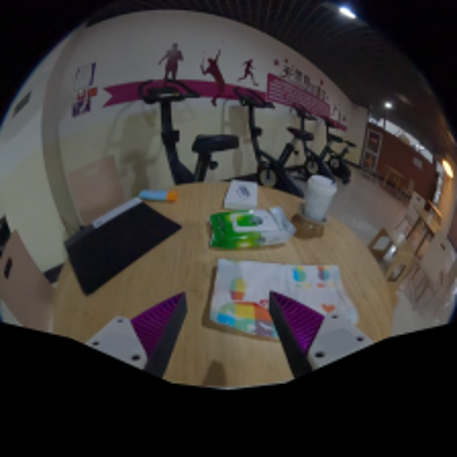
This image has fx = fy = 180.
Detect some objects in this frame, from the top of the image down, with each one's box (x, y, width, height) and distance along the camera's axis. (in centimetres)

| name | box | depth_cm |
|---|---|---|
| black exercise bike | [139, 80, 100, 106] | 90.6 |
| black exercise bike | [235, 88, 69, 110] | 200.5 |
| black exercise bike | [288, 104, 47, 78] | 273.1 |
| black exercise bike | [320, 118, 35, 66] | 349.7 |
| wooden chair | [67, 155, 59, 69] | 96.5 |
| white cup | [304, 175, 33, 47] | 44.0 |
| white card box | [224, 180, 33, 30] | 60.7 |
| black clipboard | [65, 198, 117, 96] | 37.7 |
| green wet wipes pack | [210, 206, 86, 43] | 43.9 |
| colorful printed cloth | [210, 259, 149, 80] | 31.9 |

